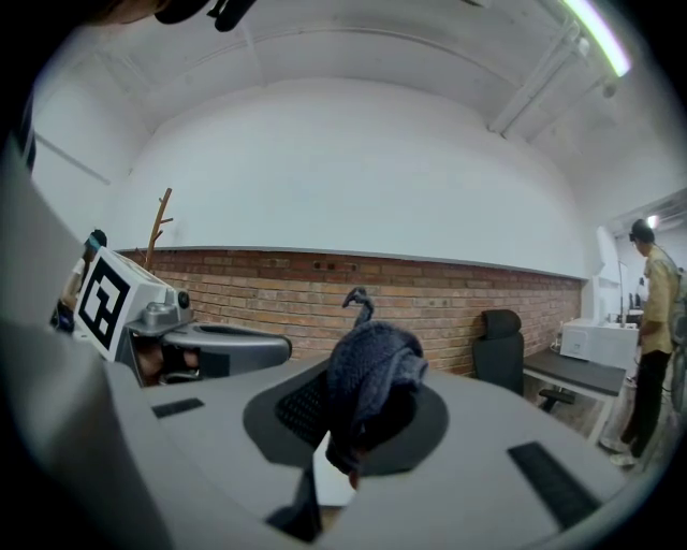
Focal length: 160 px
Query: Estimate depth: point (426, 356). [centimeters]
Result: 79.7 centimeters.
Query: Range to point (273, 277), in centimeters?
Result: 82.9 centimeters.
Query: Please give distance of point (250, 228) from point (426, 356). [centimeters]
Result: 114.2 centimeters.
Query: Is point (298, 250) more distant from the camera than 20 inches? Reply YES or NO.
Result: YES.
